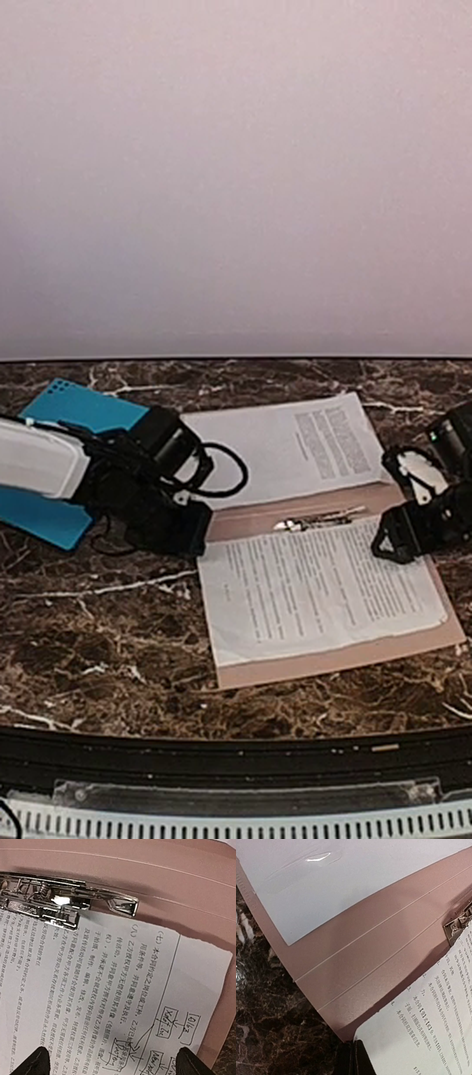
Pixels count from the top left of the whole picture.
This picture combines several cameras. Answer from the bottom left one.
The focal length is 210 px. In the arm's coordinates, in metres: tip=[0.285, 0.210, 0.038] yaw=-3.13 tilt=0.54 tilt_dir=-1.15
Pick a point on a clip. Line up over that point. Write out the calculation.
Clip: at (63, 898)
Spot straight below the gripper: (123, 1042)
Error right in the image ~ -0.033 m
Error up in the image ~ 0.085 m
Image right, in the arm's axes = (cos(yaw), sin(yaw)) = (cos(-3.13), sin(-3.13)) = (-1.000, -0.012)
Image up, in the arm's axes = (-sin(yaw), cos(yaw)) = (0.012, -1.000)
Move = error right * image right + error up * image up = -0.033 * (-1.000, -0.012) + 0.085 * (0.012, -1.000) = (0.034, -0.085) m
Target = tip + move = (0.285, 0.210) + (0.034, -0.085) = (0.319, 0.125) m
Distance to move = sqrt(0.034**2 + (-0.085)**2) = 0.092 m
Lined up before the move (within 0.02 m)? 0.092 >= 0.02, so no
